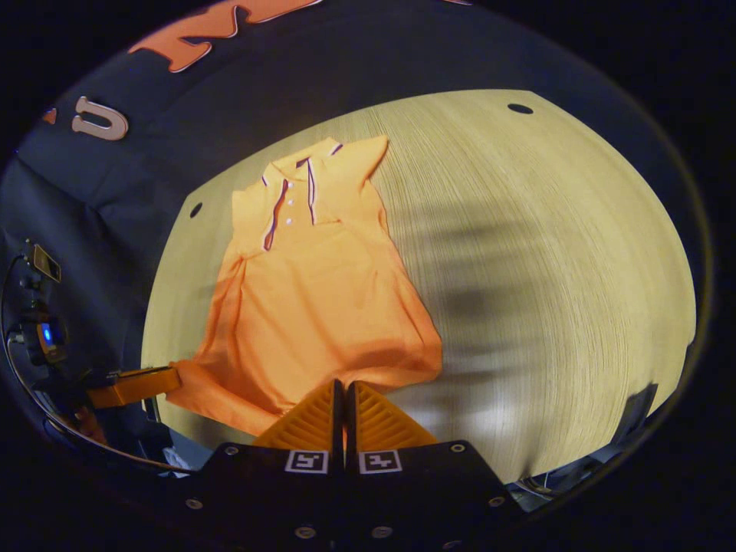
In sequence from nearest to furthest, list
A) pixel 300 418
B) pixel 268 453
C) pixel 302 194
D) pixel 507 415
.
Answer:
pixel 268 453, pixel 300 418, pixel 507 415, pixel 302 194

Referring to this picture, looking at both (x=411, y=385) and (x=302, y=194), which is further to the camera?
(x=302, y=194)

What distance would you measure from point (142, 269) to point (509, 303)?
108.1 cm

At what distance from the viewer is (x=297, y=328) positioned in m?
0.258

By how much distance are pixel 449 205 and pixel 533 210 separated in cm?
10.6

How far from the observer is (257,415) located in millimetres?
182

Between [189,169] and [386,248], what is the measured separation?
0.609m

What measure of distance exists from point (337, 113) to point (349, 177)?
1.034ft

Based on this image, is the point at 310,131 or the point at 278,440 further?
the point at 310,131

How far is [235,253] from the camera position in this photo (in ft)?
1.128

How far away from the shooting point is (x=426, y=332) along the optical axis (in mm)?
214

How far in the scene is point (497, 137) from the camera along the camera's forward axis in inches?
11.67

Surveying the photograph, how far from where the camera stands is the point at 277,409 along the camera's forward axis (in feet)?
0.702

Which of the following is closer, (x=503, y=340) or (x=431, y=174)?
(x=503, y=340)

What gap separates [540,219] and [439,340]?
0.194 metres

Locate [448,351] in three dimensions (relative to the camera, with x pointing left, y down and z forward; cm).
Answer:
(-7.3, 7.6, 20.3)

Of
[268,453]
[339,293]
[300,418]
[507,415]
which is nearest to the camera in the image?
[268,453]

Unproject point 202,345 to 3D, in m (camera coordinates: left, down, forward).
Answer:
(0.239, 0.115, 0.286)

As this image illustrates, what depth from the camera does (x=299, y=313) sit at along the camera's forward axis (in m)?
0.266

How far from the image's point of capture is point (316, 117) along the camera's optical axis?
469 millimetres

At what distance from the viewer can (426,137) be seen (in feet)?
1.120

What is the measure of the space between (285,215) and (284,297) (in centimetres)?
15.4

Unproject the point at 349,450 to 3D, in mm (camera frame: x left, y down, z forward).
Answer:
(4, 74, 70)
